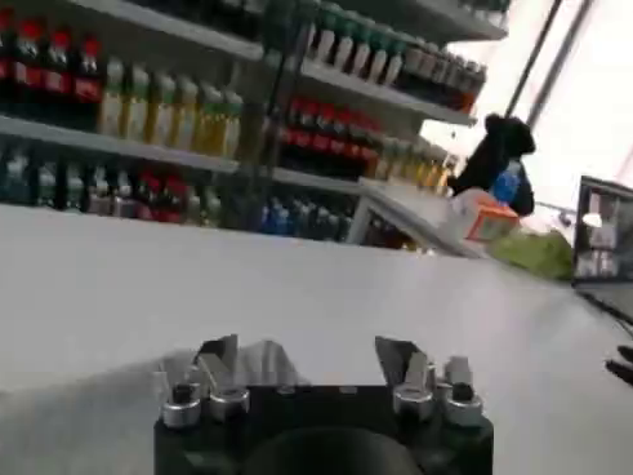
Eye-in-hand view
the surface at (132, 121) distance from lens (feet): 4
the surface at (489, 181) camera range (feet): 5
the surface at (601, 79) or the surface at (227, 142) farther away: surface at (601, 79)
distance to the surface at (166, 96) minus distance to the surface at (114, 283) (feet): 3
est. distance the surface at (166, 96) to the surface at (114, 283) (feet): 3
the surface at (227, 142) → the surface at (132, 121) length (feet): 1
the surface at (62, 123) depth value (feet): 4
